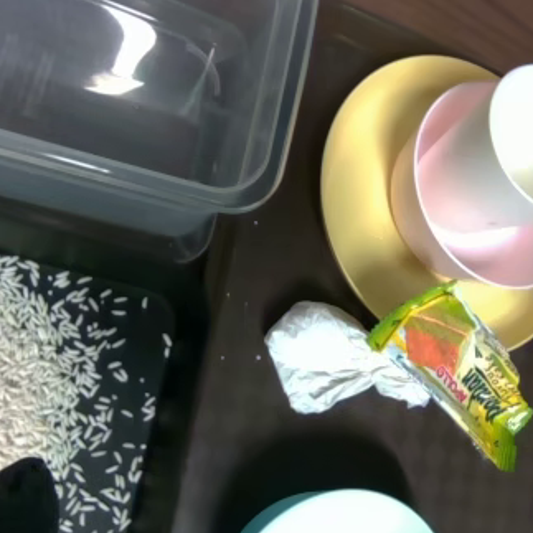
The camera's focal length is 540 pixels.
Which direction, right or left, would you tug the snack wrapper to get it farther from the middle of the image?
right

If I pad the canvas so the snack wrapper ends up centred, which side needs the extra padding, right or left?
right

